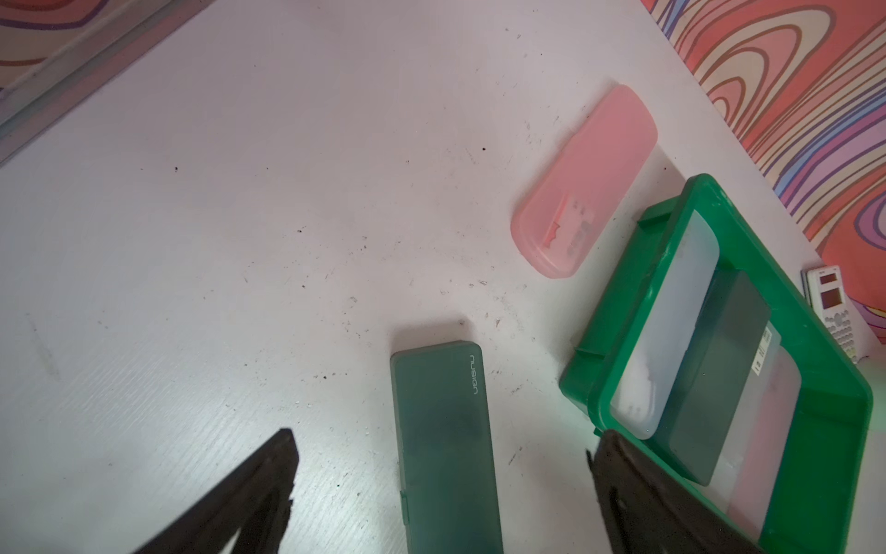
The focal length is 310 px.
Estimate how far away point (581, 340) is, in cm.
30.2
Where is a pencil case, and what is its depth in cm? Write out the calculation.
Location: (443, 432)
Opposite edges: (398, 456), (492, 446)
Span in the image = sqrt((492 - 398)^2 + (456 - 446)^2) = 95 px
True span ≈ 7.2 cm
Depth = focal length * true span / span in the image = 310 * 7.2 / 95 = 23.5 cm
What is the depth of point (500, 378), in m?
0.27
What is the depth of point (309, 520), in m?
0.21
